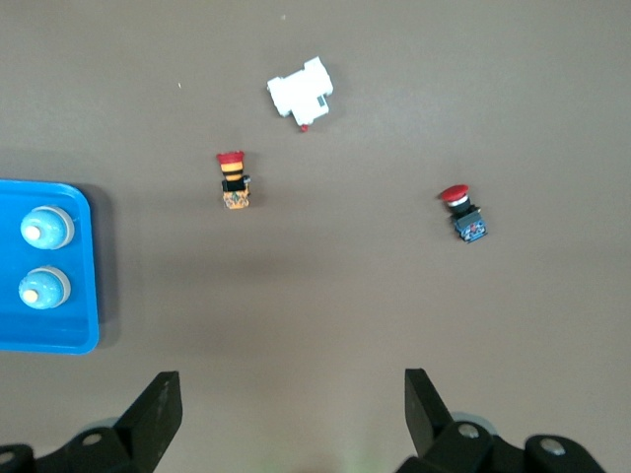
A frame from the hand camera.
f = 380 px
Prompt: Depth estimate for the spot at (382, 29), please.
Response: 500 mm

Prompt: Is the spot at (586, 89) more distant from the camera than 400 mm? True or false?
Response: True

Prompt: Would you say the spot at (86, 75) is behind the spot at (343, 394), depth-wise, from the camera's view? True or false?
Response: False

Prompt: How far does the tray @ (49, 335) lie from the point of view of this shot?
Response: 598 mm

Prompt: the depth at the spot at (27, 243)?
Response: 576 mm

